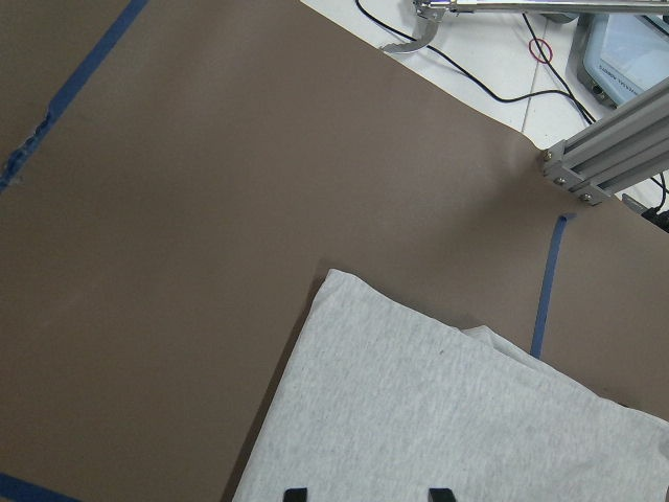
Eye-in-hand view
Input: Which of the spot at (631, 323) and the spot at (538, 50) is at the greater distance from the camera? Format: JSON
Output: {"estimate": "spot at (538, 50)"}
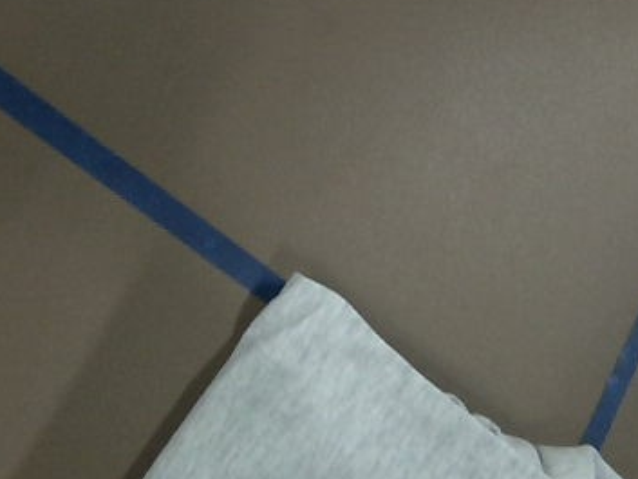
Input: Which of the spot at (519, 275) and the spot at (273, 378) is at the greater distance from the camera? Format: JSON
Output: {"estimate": "spot at (519, 275)"}
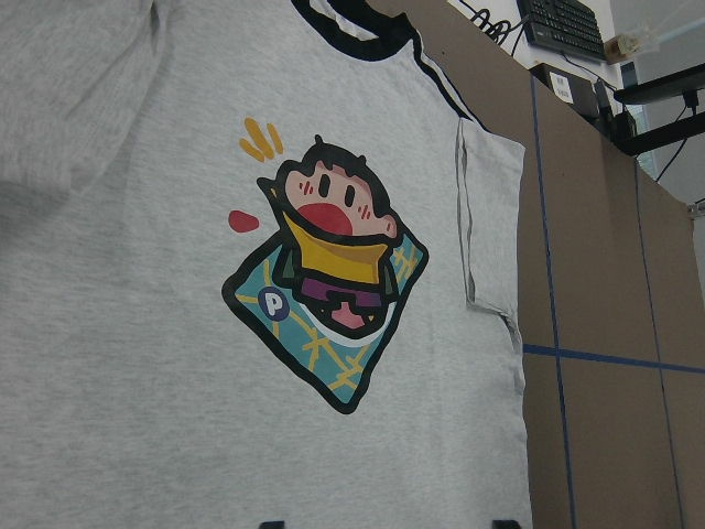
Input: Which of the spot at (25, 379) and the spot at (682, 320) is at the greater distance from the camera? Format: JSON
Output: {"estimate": "spot at (682, 320)"}
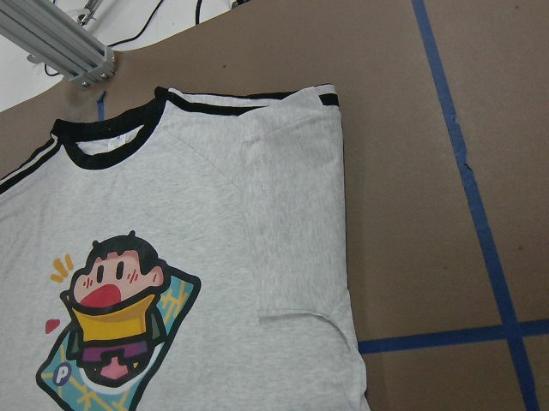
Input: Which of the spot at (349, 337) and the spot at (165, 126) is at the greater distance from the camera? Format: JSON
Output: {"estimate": "spot at (165, 126)"}
